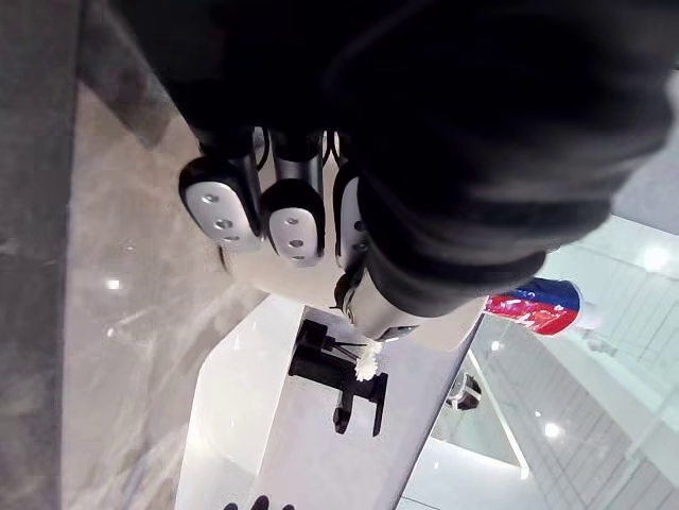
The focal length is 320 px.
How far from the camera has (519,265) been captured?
6.7 centimetres

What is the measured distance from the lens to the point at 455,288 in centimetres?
7.1

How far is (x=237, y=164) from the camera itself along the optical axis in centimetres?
9.0

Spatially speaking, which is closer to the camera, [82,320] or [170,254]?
[82,320]

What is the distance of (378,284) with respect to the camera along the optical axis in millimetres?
91

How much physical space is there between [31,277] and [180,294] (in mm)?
97

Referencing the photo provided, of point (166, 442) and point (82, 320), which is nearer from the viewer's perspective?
point (82, 320)

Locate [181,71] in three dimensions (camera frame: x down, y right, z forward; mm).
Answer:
(-38, -33, 62)

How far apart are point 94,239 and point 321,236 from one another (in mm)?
92

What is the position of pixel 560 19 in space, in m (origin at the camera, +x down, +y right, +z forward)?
(-0.031, 0.026, 0.039)

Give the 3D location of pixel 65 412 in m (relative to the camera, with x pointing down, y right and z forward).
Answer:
(0.065, -0.128, 0.142)

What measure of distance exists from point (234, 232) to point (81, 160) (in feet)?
0.191

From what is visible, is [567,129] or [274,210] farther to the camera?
[274,210]

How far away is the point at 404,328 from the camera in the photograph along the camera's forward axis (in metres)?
0.118

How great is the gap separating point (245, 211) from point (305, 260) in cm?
3.1

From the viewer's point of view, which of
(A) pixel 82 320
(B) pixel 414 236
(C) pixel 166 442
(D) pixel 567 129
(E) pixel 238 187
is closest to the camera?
(D) pixel 567 129

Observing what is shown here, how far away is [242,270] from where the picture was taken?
0.803 ft

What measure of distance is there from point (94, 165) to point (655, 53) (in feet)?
0.496

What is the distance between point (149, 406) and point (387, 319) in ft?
0.629

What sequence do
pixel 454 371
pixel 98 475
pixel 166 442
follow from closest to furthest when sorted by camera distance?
pixel 98 475, pixel 166 442, pixel 454 371

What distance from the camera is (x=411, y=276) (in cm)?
7.2

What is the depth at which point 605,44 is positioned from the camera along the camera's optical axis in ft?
0.128

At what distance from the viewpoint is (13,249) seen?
98 millimetres
